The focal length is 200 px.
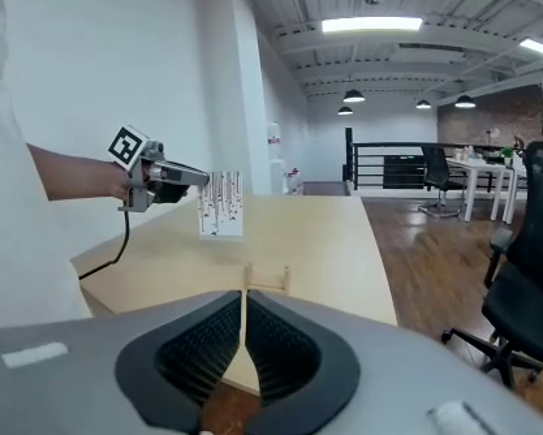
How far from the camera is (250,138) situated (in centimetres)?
145.8

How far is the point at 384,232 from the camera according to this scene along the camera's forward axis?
2163 millimetres

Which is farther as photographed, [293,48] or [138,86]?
[293,48]

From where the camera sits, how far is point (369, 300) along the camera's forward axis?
385 mm

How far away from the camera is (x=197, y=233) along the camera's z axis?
71.1 centimetres

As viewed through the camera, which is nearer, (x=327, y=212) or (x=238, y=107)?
(x=327, y=212)

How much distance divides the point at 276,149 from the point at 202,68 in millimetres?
1238

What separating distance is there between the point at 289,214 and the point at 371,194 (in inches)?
120.90

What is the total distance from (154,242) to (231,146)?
1035 millimetres

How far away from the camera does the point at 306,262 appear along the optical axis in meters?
0.528

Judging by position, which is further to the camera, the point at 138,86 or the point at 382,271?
the point at 138,86

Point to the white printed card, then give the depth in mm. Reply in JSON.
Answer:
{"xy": [219, 205], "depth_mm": 377}

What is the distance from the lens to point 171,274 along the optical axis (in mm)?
481

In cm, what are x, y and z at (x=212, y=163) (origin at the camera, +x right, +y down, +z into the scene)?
(-43.8, -40.6, 140.4)

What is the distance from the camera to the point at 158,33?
0.723 meters

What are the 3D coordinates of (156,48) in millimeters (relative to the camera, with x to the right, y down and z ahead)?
(-613, -930, 748)

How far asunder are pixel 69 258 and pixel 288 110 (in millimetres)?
3971

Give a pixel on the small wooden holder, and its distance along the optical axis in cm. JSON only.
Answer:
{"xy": [267, 279], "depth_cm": 45.4}

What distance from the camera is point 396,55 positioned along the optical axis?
2.707 metres
